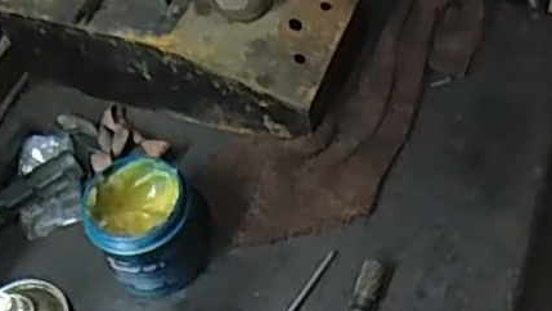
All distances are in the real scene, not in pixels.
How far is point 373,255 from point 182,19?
0.968 ft

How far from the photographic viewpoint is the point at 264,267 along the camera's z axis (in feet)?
2.335

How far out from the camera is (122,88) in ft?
2.721

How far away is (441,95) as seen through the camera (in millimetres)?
807

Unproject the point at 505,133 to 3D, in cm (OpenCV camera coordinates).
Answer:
(24.2, -2.4, 78.4)

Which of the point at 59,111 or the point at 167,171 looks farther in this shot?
the point at 59,111

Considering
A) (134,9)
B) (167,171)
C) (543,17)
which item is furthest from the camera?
(543,17)

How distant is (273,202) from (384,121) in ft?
0.471

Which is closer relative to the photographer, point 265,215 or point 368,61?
point 265,215

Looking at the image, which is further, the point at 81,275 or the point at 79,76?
the point at 79,76

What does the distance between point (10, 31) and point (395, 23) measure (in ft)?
1.367

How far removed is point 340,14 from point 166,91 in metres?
0.199

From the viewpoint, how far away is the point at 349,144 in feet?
2.489

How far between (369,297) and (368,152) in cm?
15.8

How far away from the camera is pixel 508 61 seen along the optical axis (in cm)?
82.6

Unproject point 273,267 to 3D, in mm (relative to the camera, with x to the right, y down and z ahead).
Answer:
(-2, 104, 710)

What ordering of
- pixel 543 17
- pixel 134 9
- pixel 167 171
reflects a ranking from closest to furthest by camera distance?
pixel 167 171, pixel 134 9, pixel 543 17

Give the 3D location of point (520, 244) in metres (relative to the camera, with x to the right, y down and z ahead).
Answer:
(0.230, 0.084, 0.701)

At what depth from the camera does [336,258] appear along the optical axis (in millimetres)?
708

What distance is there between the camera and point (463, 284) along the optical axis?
68.5 cm

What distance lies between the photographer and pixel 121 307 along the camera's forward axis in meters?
0.713

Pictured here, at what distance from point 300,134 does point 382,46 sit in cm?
15.8

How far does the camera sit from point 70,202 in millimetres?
781
